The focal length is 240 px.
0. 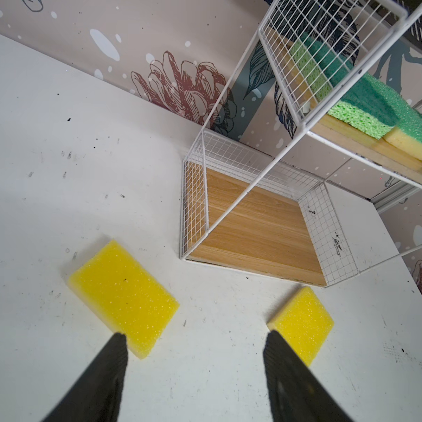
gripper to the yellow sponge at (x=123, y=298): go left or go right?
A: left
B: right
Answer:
A
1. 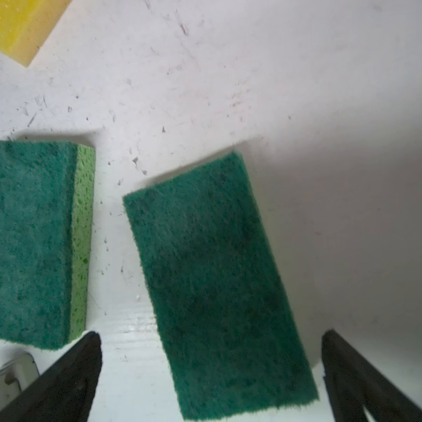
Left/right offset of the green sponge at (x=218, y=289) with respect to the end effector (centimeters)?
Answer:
right: 0.5 cm
